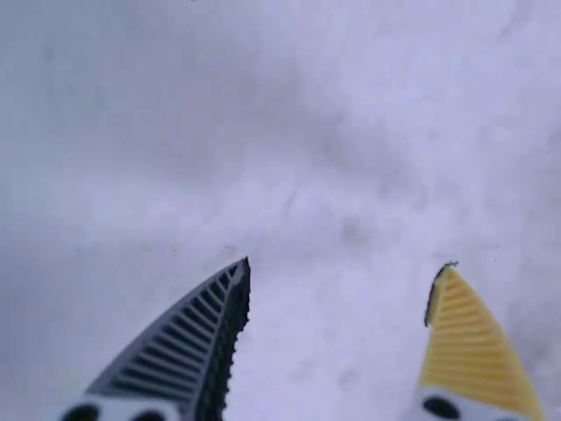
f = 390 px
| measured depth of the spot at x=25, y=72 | 0.14m. |
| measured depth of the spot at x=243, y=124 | 0.15m. |
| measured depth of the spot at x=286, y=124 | 0.15m. |
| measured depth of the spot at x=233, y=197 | 0.16m. |
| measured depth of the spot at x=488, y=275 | 0.17m. |
